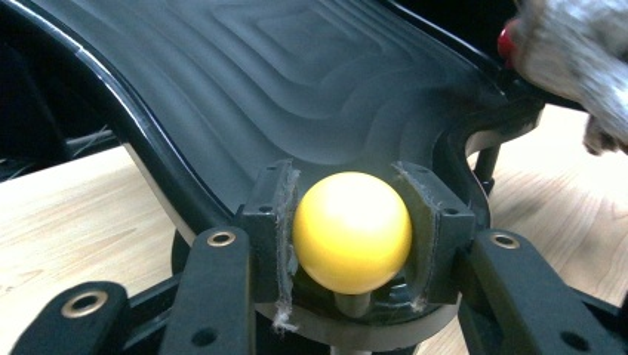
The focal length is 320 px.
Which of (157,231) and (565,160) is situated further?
(565,160)

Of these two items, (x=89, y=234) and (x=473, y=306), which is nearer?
(x=473, y=306)

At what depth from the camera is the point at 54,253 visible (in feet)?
0.890

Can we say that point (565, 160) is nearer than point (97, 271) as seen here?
No

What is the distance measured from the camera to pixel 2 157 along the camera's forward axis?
1449 millimetres

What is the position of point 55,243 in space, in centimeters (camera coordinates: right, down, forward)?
(-22.9, 5.8, 28.2)

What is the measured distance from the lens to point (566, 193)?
0.998ft

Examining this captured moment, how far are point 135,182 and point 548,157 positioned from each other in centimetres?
46.3

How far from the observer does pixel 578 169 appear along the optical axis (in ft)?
1.102

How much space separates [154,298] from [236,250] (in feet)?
0.059

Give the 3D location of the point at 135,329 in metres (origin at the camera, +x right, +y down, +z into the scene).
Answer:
(-0.033, 0.028, 0.060)

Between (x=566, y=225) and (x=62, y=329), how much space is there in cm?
33.4

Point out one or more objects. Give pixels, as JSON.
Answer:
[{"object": "yellow ball", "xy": [353, 231]}]

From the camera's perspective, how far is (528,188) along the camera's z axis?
313 millimetres

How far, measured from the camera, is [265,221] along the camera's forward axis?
75 mm

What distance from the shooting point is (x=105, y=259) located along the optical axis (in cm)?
26.3

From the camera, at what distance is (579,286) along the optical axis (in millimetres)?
220

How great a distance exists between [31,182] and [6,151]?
150.0 centimetres
